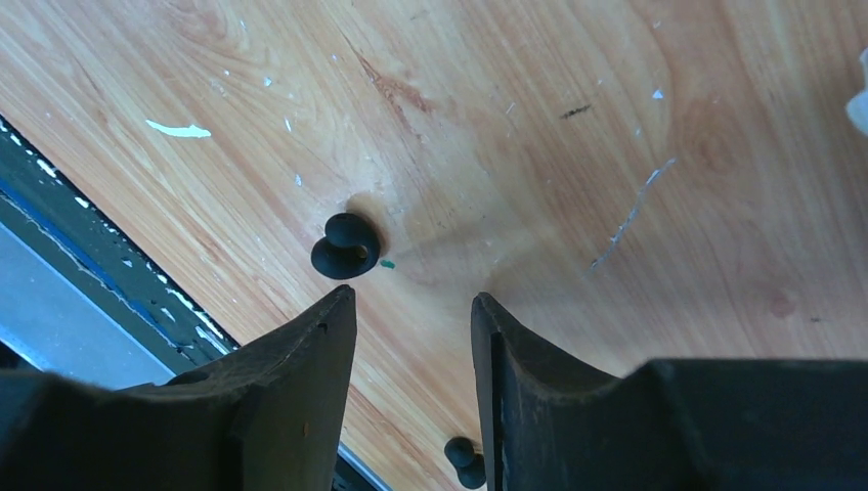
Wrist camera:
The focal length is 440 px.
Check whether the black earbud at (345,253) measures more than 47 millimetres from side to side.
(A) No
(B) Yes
(A)
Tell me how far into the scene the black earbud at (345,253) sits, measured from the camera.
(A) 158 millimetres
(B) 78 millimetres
(A)
